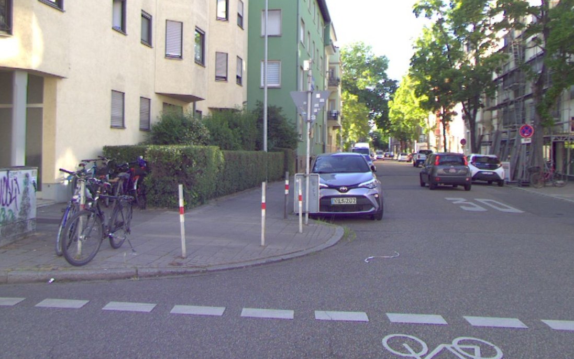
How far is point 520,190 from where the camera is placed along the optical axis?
2028 centimetres

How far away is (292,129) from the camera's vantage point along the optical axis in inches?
1052

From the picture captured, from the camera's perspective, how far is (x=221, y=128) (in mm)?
18839

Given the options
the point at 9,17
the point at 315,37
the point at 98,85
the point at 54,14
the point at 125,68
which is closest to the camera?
the point at 9,17

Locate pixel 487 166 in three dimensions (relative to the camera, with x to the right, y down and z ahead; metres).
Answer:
(9.81, -0.65, 26.07)

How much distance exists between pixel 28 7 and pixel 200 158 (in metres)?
4.90

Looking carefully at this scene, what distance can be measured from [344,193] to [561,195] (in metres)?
11.3

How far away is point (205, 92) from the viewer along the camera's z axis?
75.9ft

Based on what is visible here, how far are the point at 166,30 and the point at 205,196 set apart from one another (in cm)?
676

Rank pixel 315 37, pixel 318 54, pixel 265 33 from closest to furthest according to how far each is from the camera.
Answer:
1. pixel 265 33
2. pixel 315 37
3. pixel 318 54

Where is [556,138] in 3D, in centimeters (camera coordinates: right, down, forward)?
(1550, -232, 3084)

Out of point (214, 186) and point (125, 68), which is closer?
point (214, 186)

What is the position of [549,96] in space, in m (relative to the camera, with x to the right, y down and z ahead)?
(12.42, -3.84, 25.16)

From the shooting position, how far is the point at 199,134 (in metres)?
16.7

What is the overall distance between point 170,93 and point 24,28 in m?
8.41

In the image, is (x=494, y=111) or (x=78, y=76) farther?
(x=494, y=111)

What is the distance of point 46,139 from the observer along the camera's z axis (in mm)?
11762

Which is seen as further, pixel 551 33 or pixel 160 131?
pixel 551 33

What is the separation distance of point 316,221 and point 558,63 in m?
19.5

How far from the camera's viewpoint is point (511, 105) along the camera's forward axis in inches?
1464

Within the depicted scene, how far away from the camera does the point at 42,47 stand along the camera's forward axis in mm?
10905

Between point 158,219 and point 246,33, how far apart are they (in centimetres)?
2256

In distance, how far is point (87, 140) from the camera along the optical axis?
13266 mm
